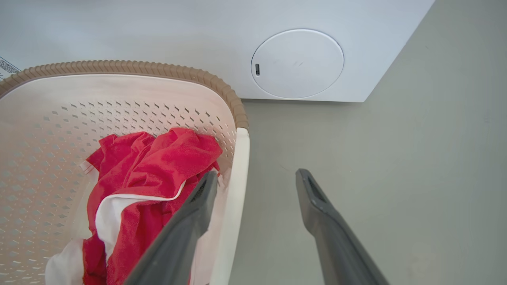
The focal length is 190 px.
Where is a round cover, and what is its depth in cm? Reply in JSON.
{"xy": [297, 63], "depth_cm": 22.0}
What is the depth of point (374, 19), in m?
0.164
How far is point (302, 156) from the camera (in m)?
0.269
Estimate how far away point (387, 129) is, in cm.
27.3
